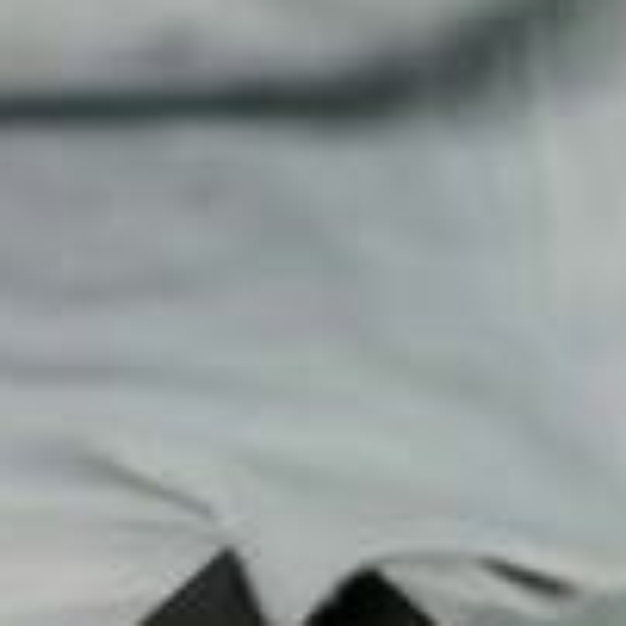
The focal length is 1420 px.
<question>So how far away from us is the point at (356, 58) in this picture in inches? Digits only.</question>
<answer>9.4</answer>
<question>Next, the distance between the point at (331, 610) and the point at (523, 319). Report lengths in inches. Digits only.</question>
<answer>3.7</answer>
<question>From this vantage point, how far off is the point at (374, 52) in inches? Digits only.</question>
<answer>9.3</answer>
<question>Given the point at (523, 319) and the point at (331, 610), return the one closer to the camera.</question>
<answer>point at (331, 610)</answer>
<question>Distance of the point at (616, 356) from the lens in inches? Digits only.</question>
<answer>9.4</answer>
